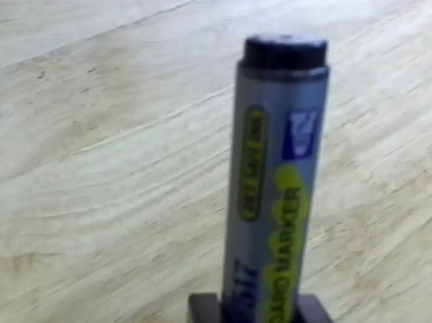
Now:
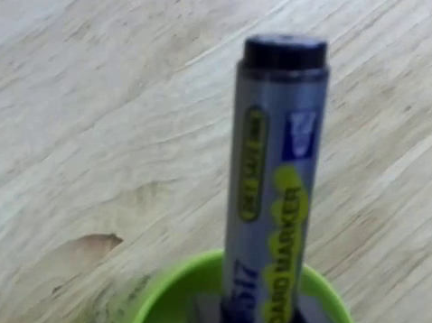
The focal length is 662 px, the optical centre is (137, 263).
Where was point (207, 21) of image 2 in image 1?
[107, 114]
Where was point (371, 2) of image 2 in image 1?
hidden
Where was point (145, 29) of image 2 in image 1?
[47, 111]
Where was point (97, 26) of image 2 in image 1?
[2, 101]
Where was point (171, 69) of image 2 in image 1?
[66, 152]
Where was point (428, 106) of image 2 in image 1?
hidden
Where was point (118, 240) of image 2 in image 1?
out of view
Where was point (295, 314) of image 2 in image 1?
on the gripper
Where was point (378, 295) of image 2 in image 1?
out of view
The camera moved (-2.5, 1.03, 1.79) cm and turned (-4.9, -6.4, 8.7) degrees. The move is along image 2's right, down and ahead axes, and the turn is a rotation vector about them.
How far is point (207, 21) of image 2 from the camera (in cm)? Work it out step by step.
Match in image 1: (107, 114)
Lens distortion: small
With the camera's turn undone = (107, 114) rotated by (4.9, 6.4, -8.7) degrees = (154, 54)
Shift in x = 154 - 207 = -53 px
Pixels from centre = 154 - 137 = 17 px
Depth = (focal length · move right - pixels from centre · move ahead) / shift = (662 · (-2.5) - 17 · 1.79) / (-53) = (-1655 - 30.43) / (-53) = -1685.43 / (-53) = 31.8 cm
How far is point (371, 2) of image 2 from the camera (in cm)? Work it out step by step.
Match in image 1: hidden, so can't triangulate
Depth by eye ≈ 34.8 cm
